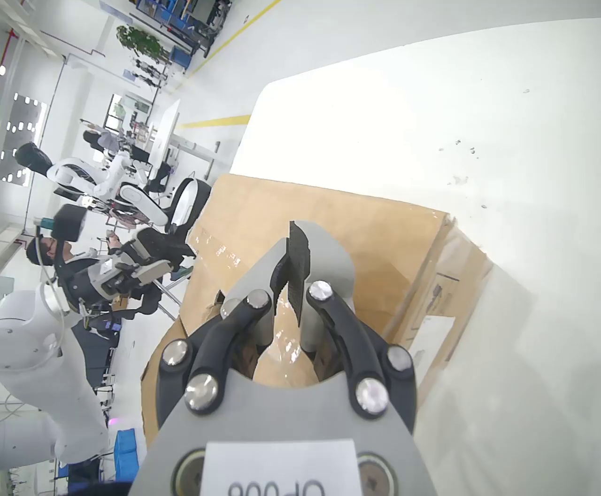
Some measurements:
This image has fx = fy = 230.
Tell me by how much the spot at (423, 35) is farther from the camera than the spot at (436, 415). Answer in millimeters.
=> 751
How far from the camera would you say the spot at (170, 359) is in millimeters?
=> 66
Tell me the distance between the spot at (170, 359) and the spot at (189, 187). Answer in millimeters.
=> 2404
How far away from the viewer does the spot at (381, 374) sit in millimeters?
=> 62
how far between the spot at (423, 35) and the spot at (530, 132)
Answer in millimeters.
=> 1207
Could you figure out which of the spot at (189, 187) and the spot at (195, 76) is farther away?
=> spot at (195, 76)
